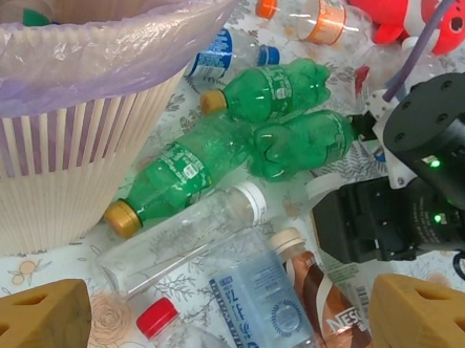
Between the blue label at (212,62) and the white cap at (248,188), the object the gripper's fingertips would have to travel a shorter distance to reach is the white cap.
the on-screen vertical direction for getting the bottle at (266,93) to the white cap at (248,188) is down
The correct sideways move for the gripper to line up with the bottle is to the right.
